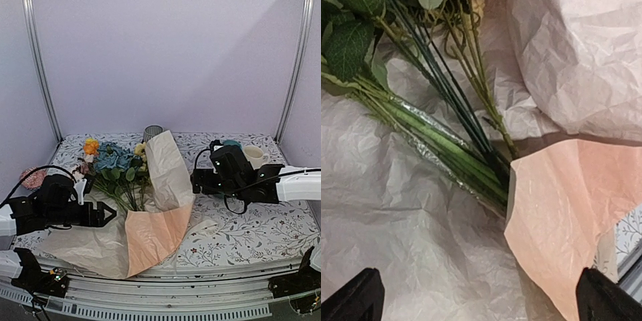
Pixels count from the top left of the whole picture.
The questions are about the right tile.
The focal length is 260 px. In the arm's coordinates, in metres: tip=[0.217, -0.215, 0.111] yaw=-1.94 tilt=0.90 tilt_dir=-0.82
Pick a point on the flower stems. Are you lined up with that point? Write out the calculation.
Flower stems: at (459, 149)
Spot straight below the gripper: (413, 262)
Offset right in the picture: about 0.028 m
Offset up in the picture: about 0.089 m
Picture right, in the arm's axes = (cos(yaw), sin(yaw)) = (cos(-1.94), sin(-1.94)) = (-0.361, -0.933)
Picture up, in the arm's axes = (-sin(yaw), cos(yaw)) = (0.933, -0.361)
Move = offset right * picture right + offset up * picture up = 0.028 * (-0.361, -0.933) + 0.089 * (0.933, -0.361) = (0.073, -0.058) m
New position = tip + move = (0.217, -0.215) + (0.073, -0.058) = (0.290, -0.273) m
Distance to move = sqrt(0.073^2 + (-0.058)^2) = 0.093 m
Lined up (within 0.02 m)? 0.093 >= 0.02, so no
